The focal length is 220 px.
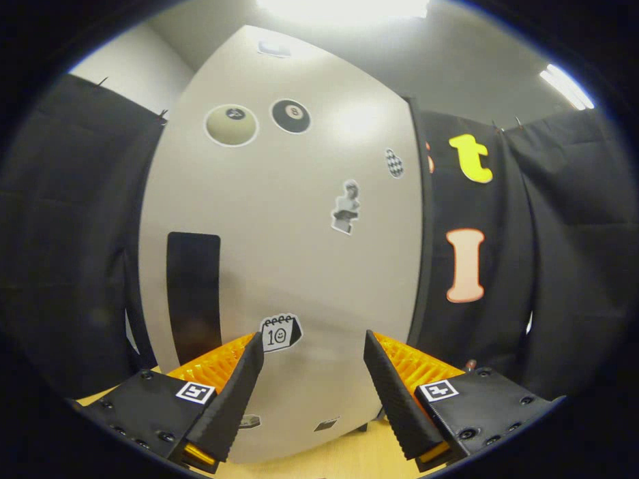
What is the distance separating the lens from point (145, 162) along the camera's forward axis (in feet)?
2.547

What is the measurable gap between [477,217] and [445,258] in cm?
21.2

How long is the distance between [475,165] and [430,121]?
0.871 feet

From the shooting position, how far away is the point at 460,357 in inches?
23.56

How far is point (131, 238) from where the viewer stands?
27.17 inches

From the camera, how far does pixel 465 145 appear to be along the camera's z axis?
66.1cm

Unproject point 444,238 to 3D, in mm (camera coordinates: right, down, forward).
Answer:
(409, -6, 650)

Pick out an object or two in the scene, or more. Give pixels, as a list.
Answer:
- white shoe cabinet door (284, 252)
- tall black handle strip (193, 294)

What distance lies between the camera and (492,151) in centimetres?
63.5

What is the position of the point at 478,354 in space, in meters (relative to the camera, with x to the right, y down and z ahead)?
(0.615, 0.498, 0.581)

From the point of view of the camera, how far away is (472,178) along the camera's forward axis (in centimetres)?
64.8

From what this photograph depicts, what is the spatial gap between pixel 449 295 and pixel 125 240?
1.252m

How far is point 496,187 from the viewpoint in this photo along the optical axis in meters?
0.626

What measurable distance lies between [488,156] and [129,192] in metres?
1.511

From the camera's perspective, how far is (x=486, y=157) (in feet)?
2.102
